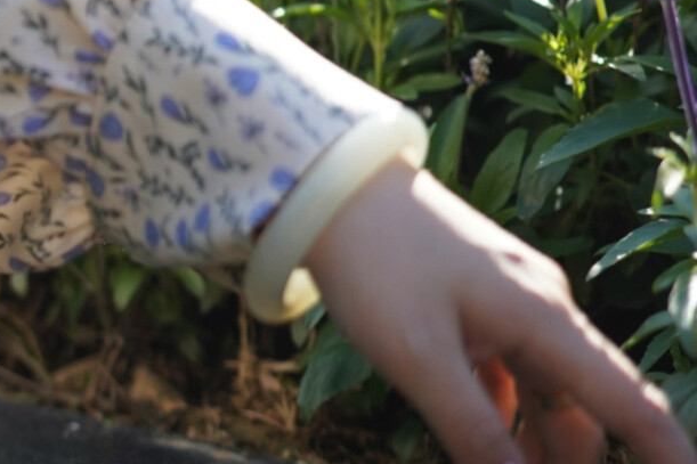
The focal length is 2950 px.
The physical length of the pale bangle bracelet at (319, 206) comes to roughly 0.076 m.
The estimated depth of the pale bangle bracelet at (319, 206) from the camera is 0.884 m.
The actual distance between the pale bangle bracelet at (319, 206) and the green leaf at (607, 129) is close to 0.372 m.
